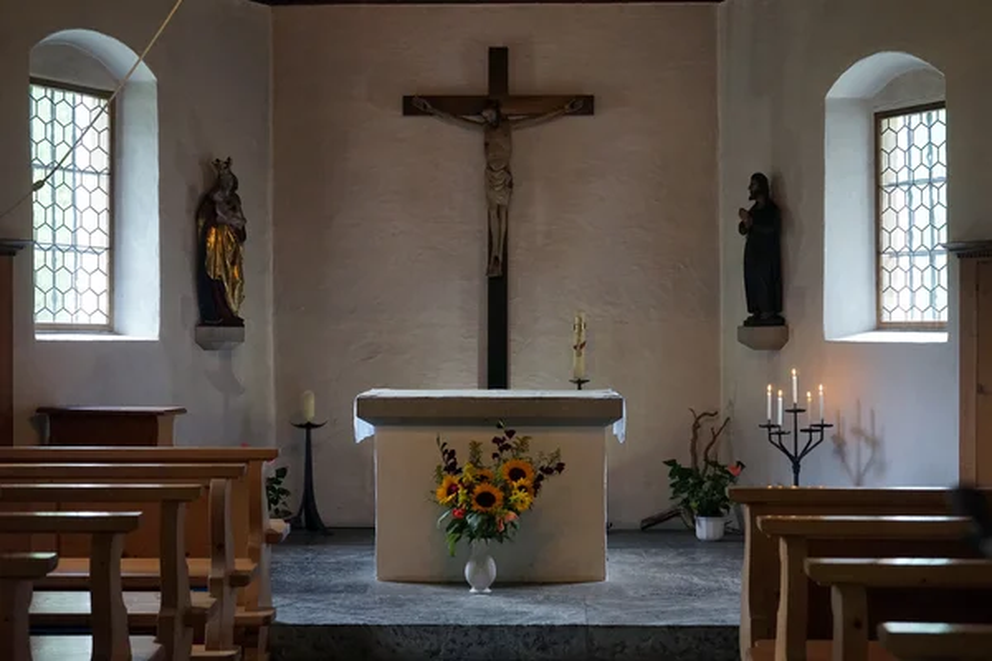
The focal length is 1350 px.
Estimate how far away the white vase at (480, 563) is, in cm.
660.9
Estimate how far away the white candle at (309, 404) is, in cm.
896.1
